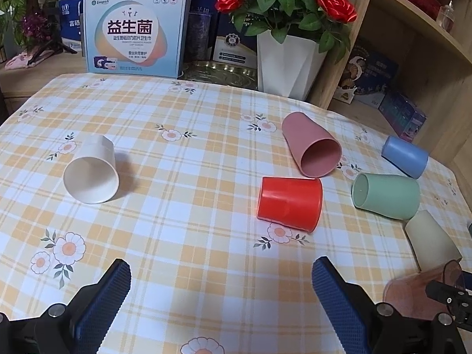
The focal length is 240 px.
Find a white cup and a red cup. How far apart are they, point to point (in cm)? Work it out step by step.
White cup: at (90, 177), depth ~ 25.5 cm
Red cup: at (288, 201), depth ~ 25.1 cm
Difference across the image ~ 22.4 cm
Depth difference = 25.5 - 25.1 = 0.4 cm
Distance = sqrt(difference across the image**2 + depth difference**2) = sqrt(22.4**2 + 0.4**2) = 22.4 cm
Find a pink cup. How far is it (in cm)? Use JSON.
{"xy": [316, 153], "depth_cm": 37.5}
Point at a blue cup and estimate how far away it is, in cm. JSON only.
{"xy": [407, 156], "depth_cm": 40.8}
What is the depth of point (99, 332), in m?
0.07
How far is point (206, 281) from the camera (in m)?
0.23
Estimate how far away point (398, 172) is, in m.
0.44
